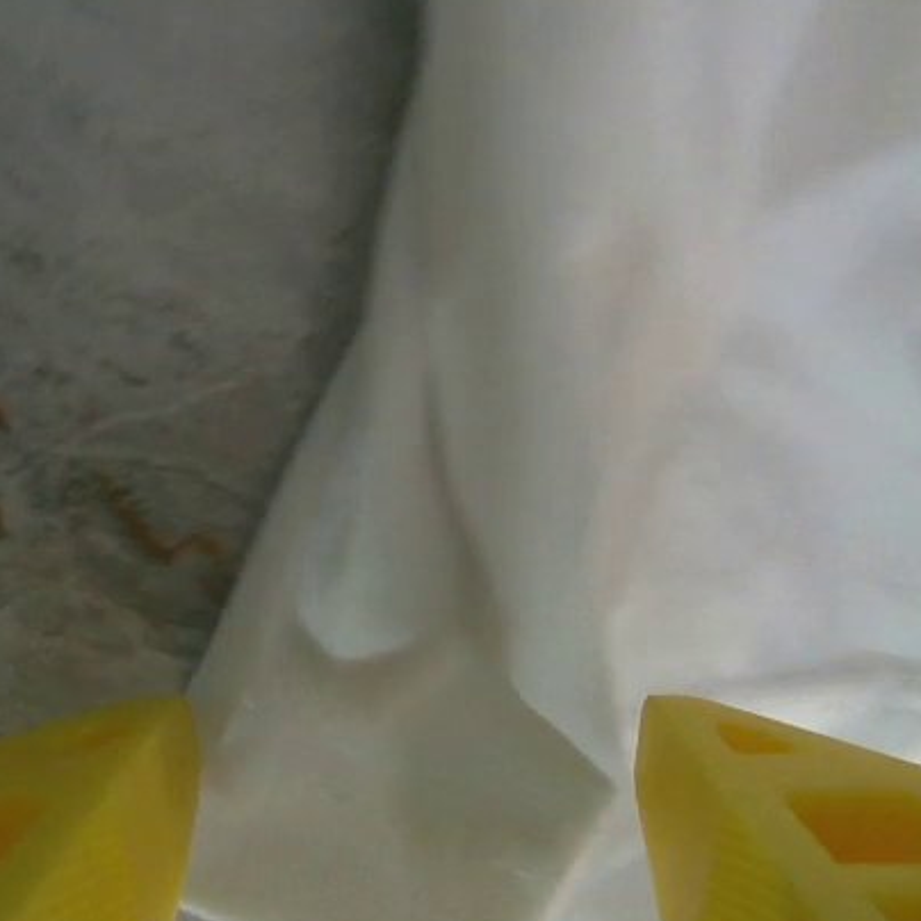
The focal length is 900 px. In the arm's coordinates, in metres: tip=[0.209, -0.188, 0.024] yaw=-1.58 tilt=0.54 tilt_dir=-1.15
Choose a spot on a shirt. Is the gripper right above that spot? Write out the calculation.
Shirt: pixel (758, 320)
Where the gripper would land: (358, 683)
Gap right in the image ≈ 0.063 m
Gap up in the image ≈ 0.039 m
Image right, in the arm's axes = (cos(yaw), sin(yaw)) = (cos(-1.58), sin(-1.58)) = (-0.009, -1.000)
Image up, in the arm's axes = (-sin(yaw), cos(yaw)) = (1.000, -0.009)
Move = gap right · image right + gap up · image up = 0.063 · (-0.009, -1.000) + 0.039 · (1.000, -0.009) = (0.038, -0.063) m
Goal = tip + move = (0.209, -0.188) + (0.038, -0.063) = (0.247, -0.251) m
Length of the move = √(0.038² + (-0.063)²) = 0.074 m
Lined up (within 0.02 m)? 0.074 ≥ 0.02, so no
